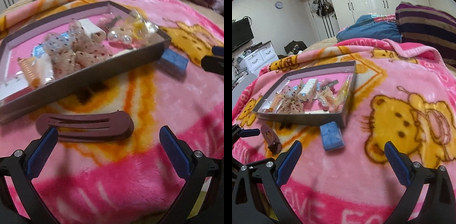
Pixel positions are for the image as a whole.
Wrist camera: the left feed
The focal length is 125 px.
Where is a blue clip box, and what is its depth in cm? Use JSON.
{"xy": [174, 62], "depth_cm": 15.5}
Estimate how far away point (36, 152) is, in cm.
6.8
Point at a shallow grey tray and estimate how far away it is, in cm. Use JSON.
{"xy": [75, 88], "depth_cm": 15.4}
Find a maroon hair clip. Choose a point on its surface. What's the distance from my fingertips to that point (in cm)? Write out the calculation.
Where the fingertips would meet: at (107, 126), depth ~ 13.1 cm
Maroon hair clip: at (86, 126), depth ~ 12.9 cm
Ahead = object depth - fingertip depth = 12.9 - 13.1 = -0.2 cm
Right of the fingertips ~ -2.3 cm
Down from the fingertips ~ 0.1 cm
Total distance = sqrt(ahead**2 + right**2 + down**2) = sqrt((-0.2)**2 + (-2.3)**2 + 0.1**2) = 2.3 cm
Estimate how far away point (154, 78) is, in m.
0.171
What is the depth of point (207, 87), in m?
0.156
